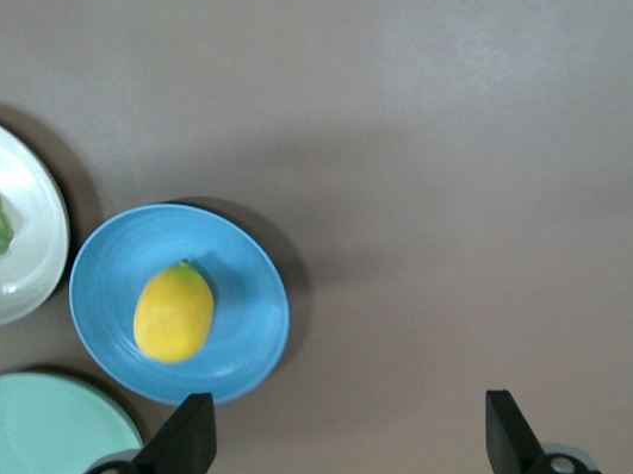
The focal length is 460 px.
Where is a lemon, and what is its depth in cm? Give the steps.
Location: (175, 315)
Edge pixels: (160, 361), (188, 263)
Apparent size = sqrt((188 - 160)**2 + (361 - 263)**2) = 102 px
True size ~ 8.6 cm
Distance = focal length * true size / apparent size = 460 * 8.6 / 102 = 38.8 cm
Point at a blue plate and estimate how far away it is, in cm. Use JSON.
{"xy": [248, 299], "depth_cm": 43.5}
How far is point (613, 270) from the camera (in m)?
0.428
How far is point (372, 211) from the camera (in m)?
0.418
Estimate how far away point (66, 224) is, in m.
0.412
